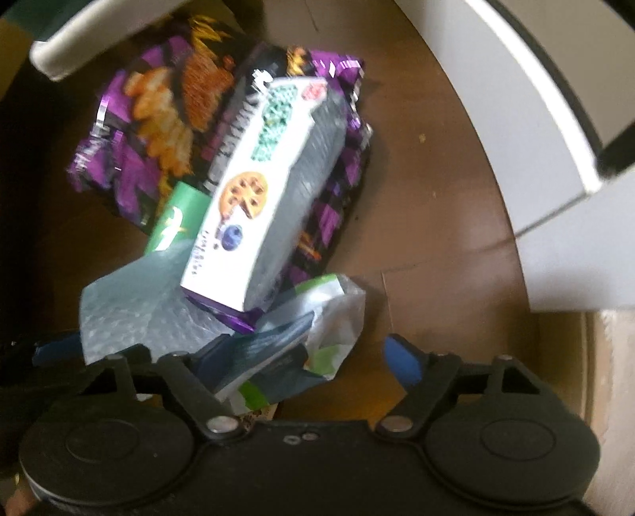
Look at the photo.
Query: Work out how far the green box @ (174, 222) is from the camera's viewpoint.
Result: about 20.0 cm
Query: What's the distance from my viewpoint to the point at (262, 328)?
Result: about 18.4 cm
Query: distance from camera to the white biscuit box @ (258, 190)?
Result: about 18.2 cm
